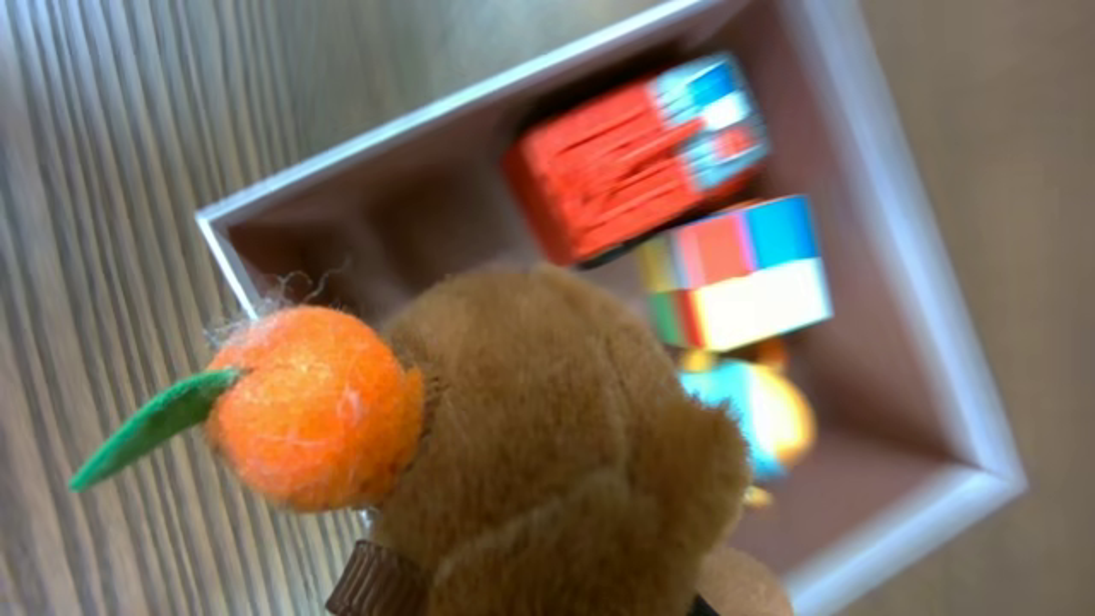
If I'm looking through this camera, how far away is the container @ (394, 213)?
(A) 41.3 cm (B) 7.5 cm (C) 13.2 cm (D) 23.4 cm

D

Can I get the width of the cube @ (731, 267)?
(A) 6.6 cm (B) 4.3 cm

A

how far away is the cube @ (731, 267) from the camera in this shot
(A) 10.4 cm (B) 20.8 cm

B

